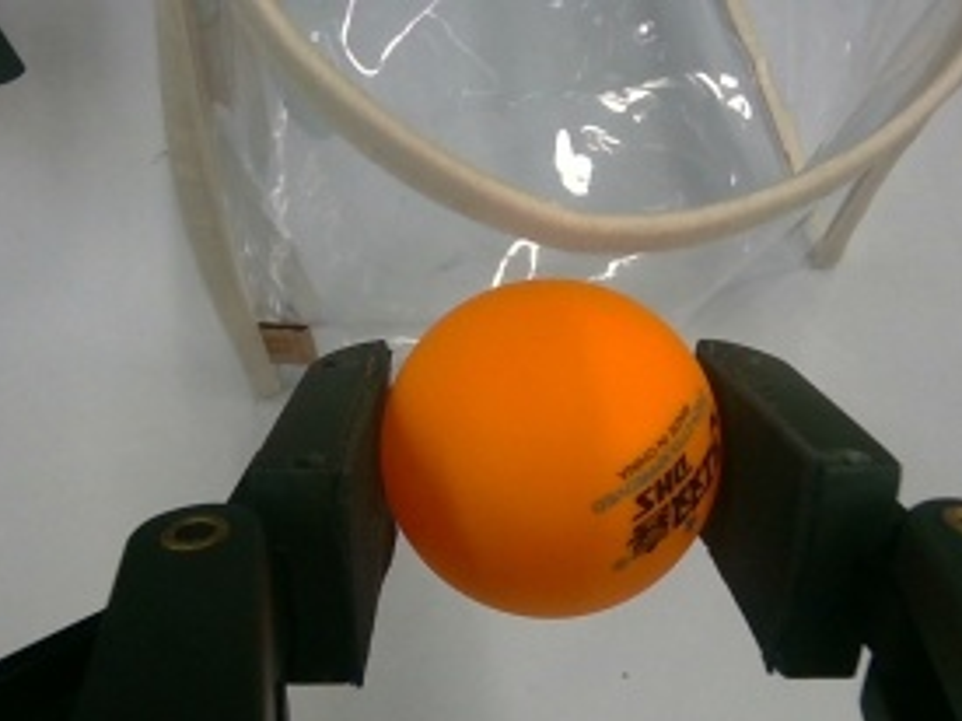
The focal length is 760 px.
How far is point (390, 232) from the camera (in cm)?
32.7
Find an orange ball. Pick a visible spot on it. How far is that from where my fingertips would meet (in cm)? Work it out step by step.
Where the fingertips would meet: at (548, 464), depth ≈ 11.2 cm
Orange ball: at (543, 453), depth ≈ 8.6 cm
Ahead = object depth - fingertip depth = 8.6 - 11.2 = -2.6 cm
Right of the fingertips ≈ -0.3 cm
Down from the fingertips ≈ -0.3 cm
Total distance = sqrt(ahead^2 + right^2 + down^2) = sqrt((-2.6)^2 + (-0.3)^2 + (-0.3)^2) = 2.6 cm
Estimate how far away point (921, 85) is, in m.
0.109
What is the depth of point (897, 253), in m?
0.318
